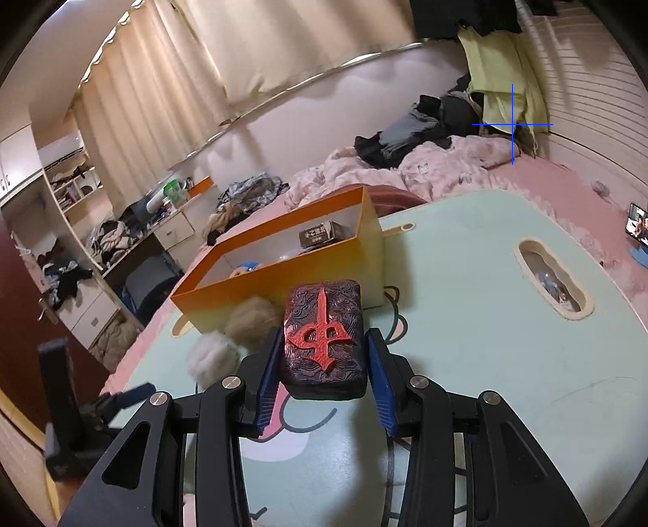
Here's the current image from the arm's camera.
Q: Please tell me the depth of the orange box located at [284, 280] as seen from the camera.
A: 20.2 centimetres
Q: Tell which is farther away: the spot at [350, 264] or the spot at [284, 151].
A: The spot at [284, 151]
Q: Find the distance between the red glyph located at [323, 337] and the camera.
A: 10.4 centimetres
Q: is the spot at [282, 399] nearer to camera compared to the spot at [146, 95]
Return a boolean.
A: True
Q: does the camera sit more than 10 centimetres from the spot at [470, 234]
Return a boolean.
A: True
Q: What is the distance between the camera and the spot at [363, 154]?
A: 98.4 centimetres
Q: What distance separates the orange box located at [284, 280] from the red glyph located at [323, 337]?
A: 10.4 centimetres
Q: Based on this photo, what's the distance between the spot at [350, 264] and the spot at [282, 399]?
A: 11.4 centimetres
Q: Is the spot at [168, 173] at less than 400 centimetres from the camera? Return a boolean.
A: True
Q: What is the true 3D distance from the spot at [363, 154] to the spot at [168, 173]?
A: 146.5 centimetres
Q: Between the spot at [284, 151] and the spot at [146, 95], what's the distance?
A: 119.0 centimetres
